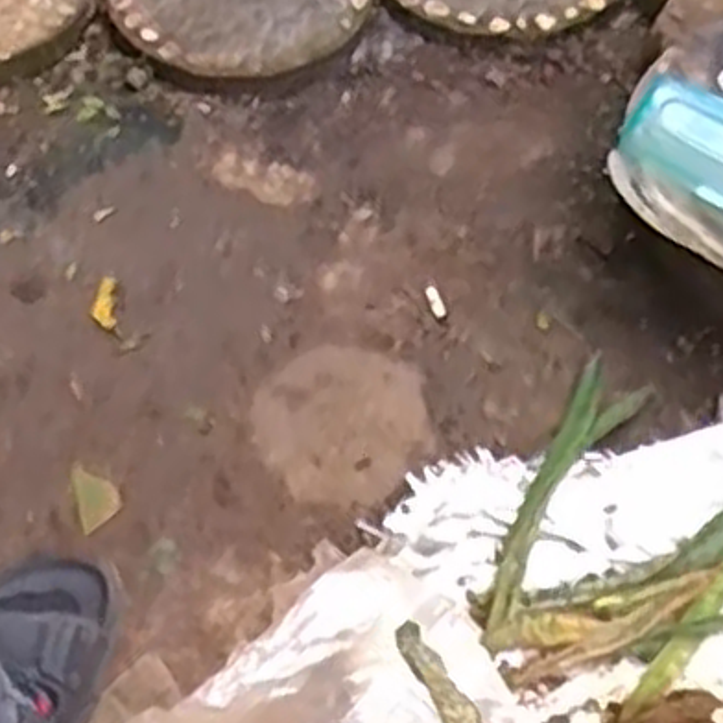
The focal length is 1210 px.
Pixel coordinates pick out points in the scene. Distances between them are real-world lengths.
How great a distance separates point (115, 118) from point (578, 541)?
1.731 feet

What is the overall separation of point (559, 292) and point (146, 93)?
400 mm

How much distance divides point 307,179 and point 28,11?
0.985 feet

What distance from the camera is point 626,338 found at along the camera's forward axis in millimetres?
913

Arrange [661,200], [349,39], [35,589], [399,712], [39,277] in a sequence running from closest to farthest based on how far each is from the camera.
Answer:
1. [399,712]
2. [35,589]
3. [661,200]
4. [39,277]
5. [349,39]

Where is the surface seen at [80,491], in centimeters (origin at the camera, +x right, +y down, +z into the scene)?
(-19.4, 8.9, 83.7)

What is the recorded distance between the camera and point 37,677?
2.347 ft

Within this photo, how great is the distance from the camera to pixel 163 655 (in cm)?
77.8

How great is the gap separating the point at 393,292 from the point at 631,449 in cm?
22.3

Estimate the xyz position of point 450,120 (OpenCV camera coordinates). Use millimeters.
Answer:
(79, -211, 1053)

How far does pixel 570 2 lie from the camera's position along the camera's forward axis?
1.081 m

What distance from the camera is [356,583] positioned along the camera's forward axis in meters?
0.734

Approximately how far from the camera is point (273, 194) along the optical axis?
1001 mm

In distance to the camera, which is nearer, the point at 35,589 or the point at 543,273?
the point at 35,589

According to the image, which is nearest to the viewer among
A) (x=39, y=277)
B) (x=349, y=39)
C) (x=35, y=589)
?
(x=35, y=589)

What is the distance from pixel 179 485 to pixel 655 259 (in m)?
0.404

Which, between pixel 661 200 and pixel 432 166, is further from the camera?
pixel 432 166

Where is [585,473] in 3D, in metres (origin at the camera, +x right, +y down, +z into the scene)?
(0.153, 0.076, 0.840)

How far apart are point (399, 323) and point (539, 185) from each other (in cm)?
18.6

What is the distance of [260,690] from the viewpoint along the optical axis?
0.680 m

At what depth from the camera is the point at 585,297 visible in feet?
3.072

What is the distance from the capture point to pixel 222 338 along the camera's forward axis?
92.1 cm
